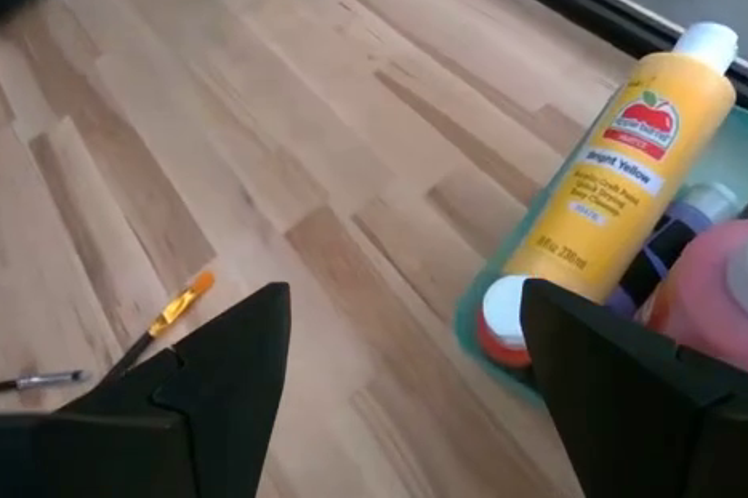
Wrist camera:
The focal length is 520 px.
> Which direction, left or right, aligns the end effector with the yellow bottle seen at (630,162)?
right
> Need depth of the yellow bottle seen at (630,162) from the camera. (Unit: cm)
23.9 centimetres
